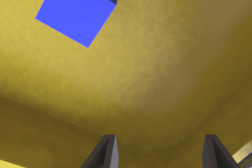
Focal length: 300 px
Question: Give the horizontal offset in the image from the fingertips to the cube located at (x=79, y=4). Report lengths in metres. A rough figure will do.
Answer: left: 0.03m

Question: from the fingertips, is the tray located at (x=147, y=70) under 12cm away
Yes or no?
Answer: yes

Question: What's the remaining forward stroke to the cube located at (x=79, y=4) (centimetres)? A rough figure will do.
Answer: roughly 4cm

